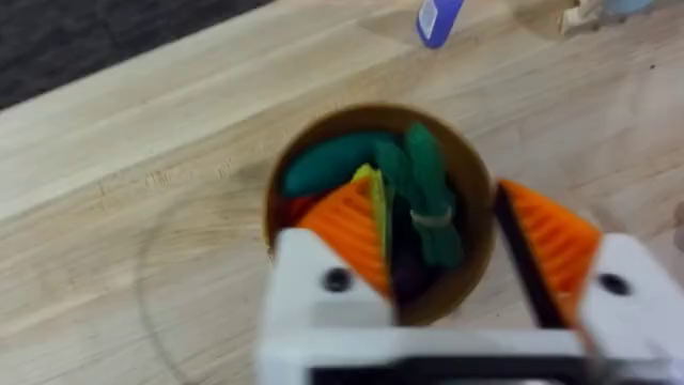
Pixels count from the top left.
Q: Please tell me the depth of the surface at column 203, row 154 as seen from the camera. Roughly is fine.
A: I'd say 35 centimetres.
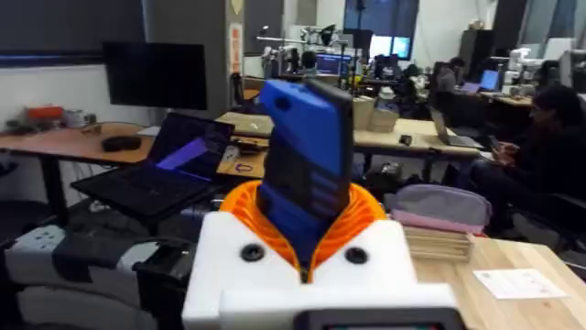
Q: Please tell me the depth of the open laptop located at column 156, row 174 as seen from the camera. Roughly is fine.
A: I'd say 107 centimetres.
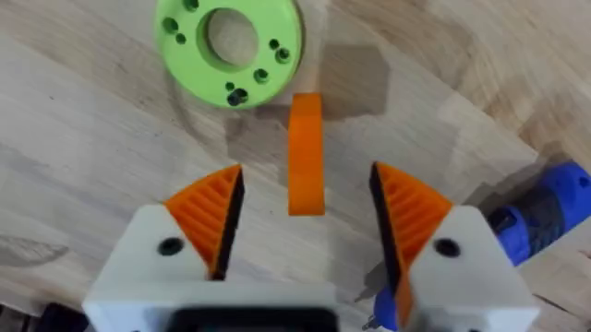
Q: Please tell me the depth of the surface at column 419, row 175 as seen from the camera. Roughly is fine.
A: I'd say 27 centimetres.
